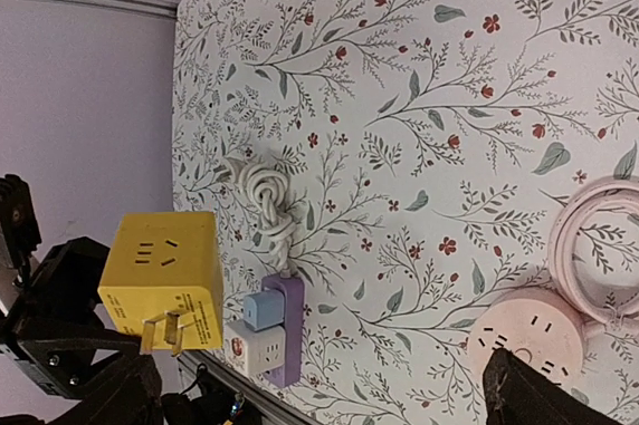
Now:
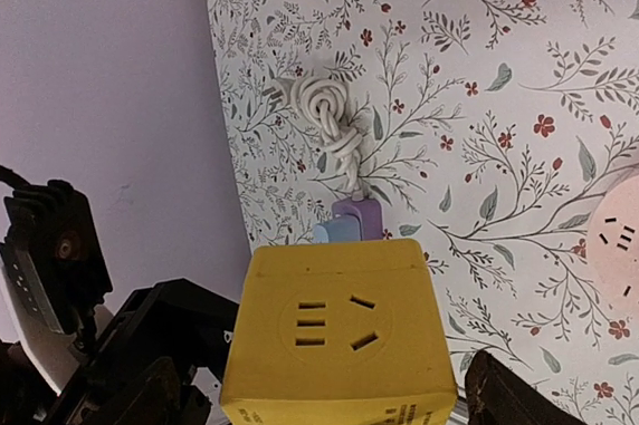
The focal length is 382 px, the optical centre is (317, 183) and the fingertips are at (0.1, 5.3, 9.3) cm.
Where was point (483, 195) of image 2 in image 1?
[391, 292]
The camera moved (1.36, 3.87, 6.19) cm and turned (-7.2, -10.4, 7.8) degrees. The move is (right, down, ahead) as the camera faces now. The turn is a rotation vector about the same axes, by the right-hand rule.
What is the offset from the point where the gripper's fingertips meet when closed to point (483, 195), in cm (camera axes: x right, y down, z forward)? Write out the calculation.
Same point in image 1: (391, 292)
Lens distortion: too large to triangulate
Depth by eye ≈ 30.0 cm
Right of the camera ≈ 13.9 cm
Down from the camera ≈ 1.1 cm
Offset = (right, down, depth) - fingertips = (13.9, 1.1, 30.0) - (0.1, 5.3, 9.3) = (13.8, -4.2, 20.7) cm
If I closed now, would that point be between the fingertips? no
